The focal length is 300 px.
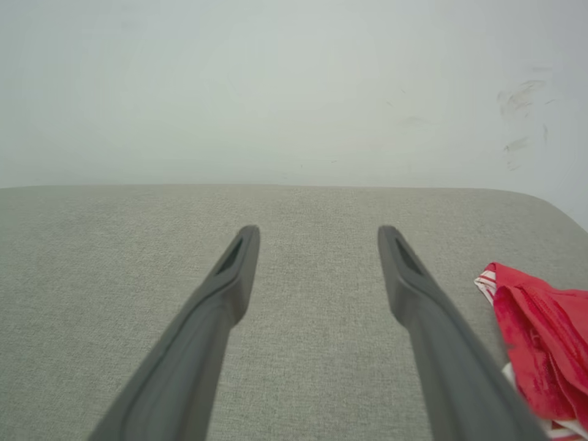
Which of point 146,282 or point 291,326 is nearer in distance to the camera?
point 291,326

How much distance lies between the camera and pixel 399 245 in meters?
0.10

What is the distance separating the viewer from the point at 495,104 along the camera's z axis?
0.53 m

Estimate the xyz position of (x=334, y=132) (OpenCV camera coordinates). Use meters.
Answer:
(0.084, -0.181, 0.610)

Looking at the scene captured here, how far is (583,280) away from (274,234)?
1.135 feet

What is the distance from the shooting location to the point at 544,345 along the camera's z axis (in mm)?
202

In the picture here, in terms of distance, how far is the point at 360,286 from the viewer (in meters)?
0.30

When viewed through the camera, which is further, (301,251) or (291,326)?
(301,251)

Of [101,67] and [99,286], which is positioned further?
[101,67]

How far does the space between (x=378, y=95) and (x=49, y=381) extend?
601 millimetres

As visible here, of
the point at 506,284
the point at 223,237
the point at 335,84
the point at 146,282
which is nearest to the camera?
the point at 506,284

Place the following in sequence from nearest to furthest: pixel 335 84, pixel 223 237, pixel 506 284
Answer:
pixel 506 284
pixel 223 237
pixel 335 84

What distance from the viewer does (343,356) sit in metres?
0.24

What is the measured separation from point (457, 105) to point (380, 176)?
0.20m

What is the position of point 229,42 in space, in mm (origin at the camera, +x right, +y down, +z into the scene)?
(-118, -327, 552)

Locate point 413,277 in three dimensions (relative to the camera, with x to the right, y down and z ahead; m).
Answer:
(0.034, 0.016, 0.083)

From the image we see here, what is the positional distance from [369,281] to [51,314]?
0.31 metres

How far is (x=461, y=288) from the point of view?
28.8 centimetres

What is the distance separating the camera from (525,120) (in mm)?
538

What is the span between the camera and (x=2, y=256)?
1.263 feet

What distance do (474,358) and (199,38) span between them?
65.0cm

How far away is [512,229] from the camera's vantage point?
36.4cm

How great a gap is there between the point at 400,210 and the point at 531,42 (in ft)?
1.30
